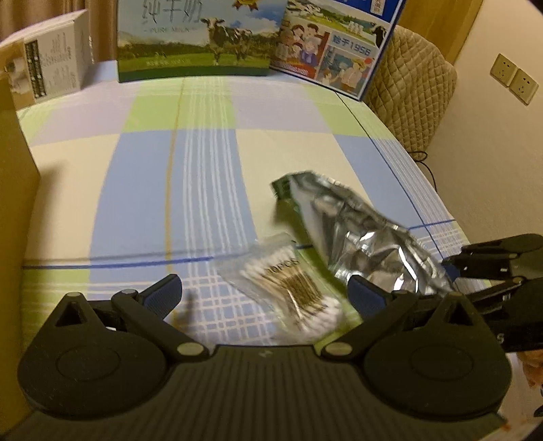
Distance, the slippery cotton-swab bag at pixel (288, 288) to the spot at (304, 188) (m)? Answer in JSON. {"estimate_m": 0.080}
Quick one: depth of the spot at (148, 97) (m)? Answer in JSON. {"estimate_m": 0.317}
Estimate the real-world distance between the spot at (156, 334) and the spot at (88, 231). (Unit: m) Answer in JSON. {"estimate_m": 0.168}
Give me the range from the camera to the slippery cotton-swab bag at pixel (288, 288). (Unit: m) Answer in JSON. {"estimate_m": 0.191}
